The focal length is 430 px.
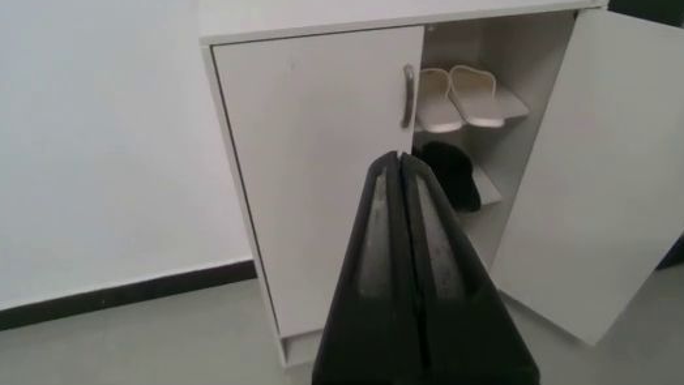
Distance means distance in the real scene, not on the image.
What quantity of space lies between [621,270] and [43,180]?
109.8cm

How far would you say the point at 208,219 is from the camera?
1.029 meters

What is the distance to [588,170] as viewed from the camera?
692mm

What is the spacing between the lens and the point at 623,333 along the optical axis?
1.094m

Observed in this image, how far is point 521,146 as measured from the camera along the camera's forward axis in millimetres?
797

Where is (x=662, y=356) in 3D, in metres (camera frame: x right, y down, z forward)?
(0.825, 0.424, 1.064)

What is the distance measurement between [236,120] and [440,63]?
0.530 meters

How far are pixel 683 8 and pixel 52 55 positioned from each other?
3.220 feet

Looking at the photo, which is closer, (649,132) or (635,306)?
(649,132)

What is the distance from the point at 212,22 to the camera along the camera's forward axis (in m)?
0.476

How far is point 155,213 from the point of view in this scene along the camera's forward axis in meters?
0.980

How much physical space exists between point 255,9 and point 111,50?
358 millimetres

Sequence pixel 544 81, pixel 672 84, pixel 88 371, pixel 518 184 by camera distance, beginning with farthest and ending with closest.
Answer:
pixel 88 371 > pixel 518 184 > pixel 544 81 > pixel 672 84

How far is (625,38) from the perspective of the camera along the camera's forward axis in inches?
21.76

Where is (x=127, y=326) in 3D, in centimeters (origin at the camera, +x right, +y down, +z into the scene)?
(-53.3, 33.4, 110.2)

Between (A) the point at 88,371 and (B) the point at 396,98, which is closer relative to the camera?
(B) the point at 396,98

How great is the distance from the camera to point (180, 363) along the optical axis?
1.042 metres

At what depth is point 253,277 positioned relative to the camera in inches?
46.64

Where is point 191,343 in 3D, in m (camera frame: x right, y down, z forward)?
(-0.366, 0.368, 1.072)

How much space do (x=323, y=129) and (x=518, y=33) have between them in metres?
0.431

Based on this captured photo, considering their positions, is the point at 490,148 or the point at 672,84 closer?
the point at 672,84

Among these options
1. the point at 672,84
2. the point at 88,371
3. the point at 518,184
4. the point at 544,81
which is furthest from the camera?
the point at 88,371

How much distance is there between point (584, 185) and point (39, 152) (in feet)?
3.220
